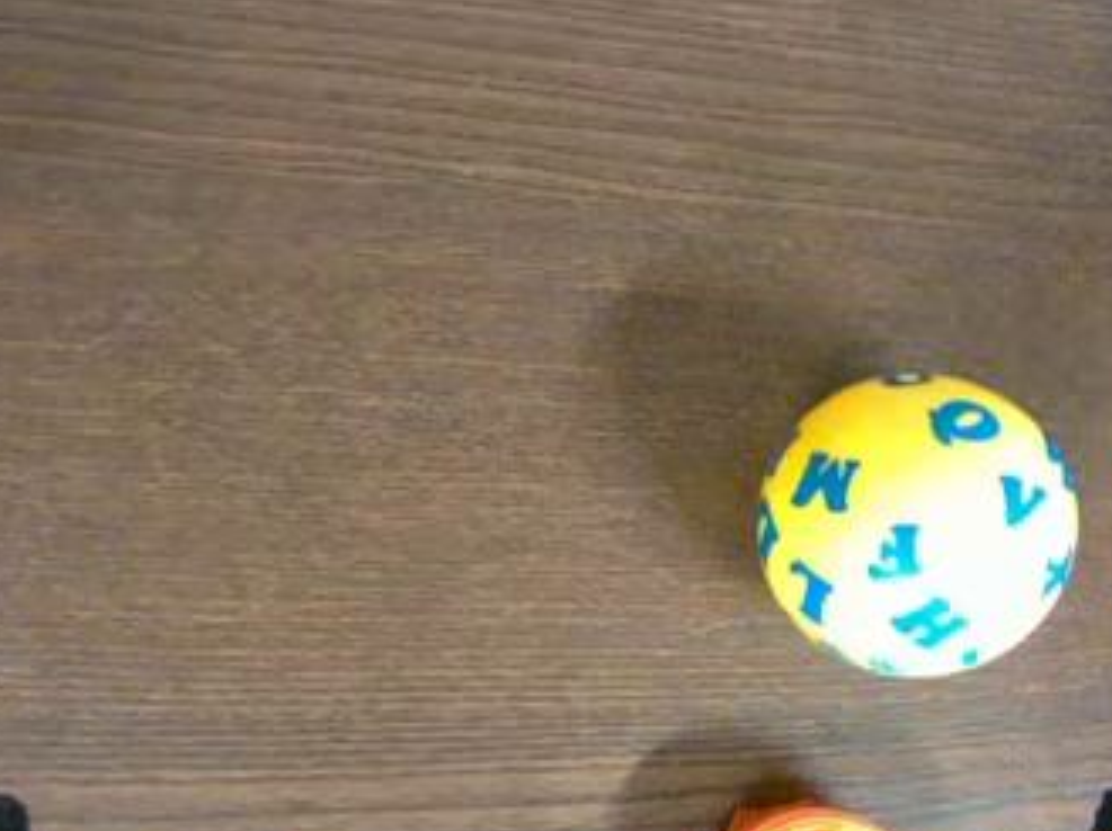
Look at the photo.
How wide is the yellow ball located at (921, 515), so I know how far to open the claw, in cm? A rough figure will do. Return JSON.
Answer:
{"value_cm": 6}
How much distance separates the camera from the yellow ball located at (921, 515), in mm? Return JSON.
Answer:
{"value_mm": 211}
